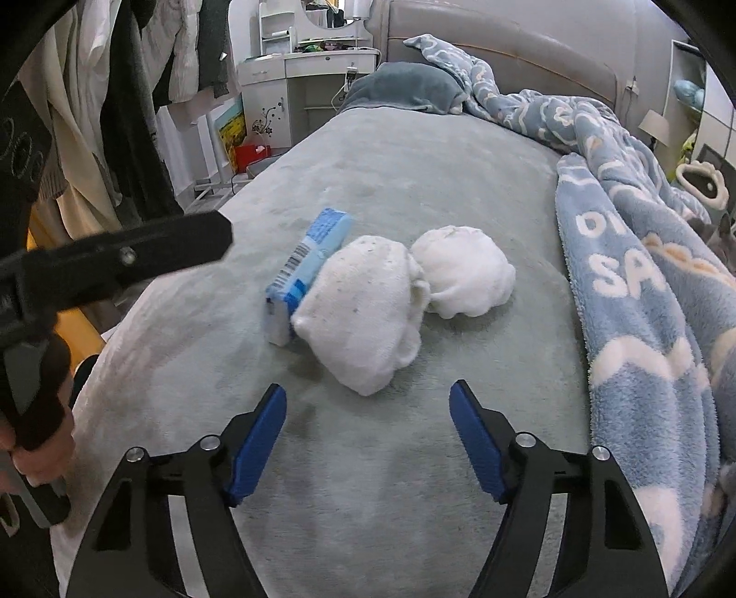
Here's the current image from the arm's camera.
Compute the norm of the vector from the pack at x=308, y=271 to the point at x=379, y=374.
In the real scene, the pack at x=308, y=271 and the point at x=379, y=374 are separated by 5.6 cm, point to point.
Distance of the pack at x=308, y=271 from the lens?
Seen from the camera, the pack at x=308, y=271 lies at a depth of 12.6 cm.
how far past the point at x=520, y=459 is the point at x=557, y=240, depth-wise
Along the optical axis, the point at x=557, y=240 is offset behind the point at x=520, y=459 by 17.7 cm.
From the camera, how far is the point at x=578, y=264?
The distance between the lens and the point at x=578, y=264 is 17.8 cm.
Taking depth into account, what's the distance between the point at x=578, y=264 and the point at x=520, y=459?
The distance of the point at x=578, y=264 from the point at x=520, y=459 is about 18.7 cm.
Which is the closer of the two, the point at x=259, y=345 or the point at x=379, y=374?
When the point at x=259, y=345 and the point at x=379, y=374 are compared by distance to the camera, the closer is the point at x=379, y=374.
